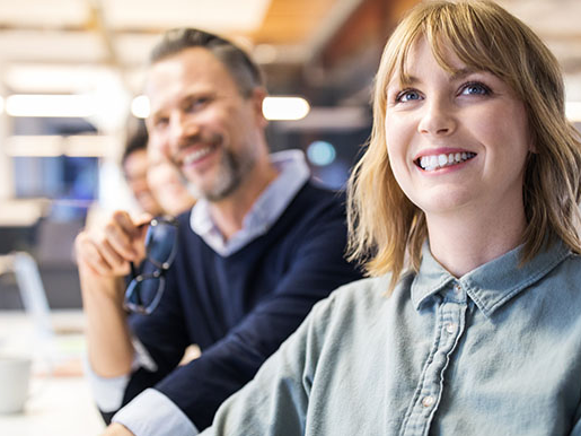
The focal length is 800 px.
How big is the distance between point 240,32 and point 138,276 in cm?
916

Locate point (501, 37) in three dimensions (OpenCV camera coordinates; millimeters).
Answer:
(272, -232, 1036)

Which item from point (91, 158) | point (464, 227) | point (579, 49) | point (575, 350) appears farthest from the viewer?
point (91, 158)

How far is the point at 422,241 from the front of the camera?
3.97 ft

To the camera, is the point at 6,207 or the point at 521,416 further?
the point at 6,207

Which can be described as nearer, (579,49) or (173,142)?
(173,142)

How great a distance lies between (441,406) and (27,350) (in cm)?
188

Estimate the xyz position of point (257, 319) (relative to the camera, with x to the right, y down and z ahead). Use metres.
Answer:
(-0.06, 0.18, 1.45)

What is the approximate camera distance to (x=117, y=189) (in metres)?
8.88

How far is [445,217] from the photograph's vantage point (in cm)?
108

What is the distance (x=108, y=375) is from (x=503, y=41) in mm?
1035

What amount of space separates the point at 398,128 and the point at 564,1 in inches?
220

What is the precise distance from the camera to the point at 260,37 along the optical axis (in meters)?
12.4

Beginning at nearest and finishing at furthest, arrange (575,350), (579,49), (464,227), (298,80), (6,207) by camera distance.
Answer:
(575,350)
(464,227)
(579,49)
(6,207)
(298,80)

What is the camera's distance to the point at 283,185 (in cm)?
172

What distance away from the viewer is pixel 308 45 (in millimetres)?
13160

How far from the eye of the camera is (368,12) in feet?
35.0

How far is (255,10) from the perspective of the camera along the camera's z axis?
809cm

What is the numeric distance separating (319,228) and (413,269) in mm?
488

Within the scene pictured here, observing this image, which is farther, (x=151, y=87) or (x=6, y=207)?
(x=6, y=207)

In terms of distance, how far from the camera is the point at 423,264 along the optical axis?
1119 mm

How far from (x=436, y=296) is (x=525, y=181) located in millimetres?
212

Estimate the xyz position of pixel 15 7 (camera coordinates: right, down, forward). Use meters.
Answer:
(-2.73, -2.09, 8.00)
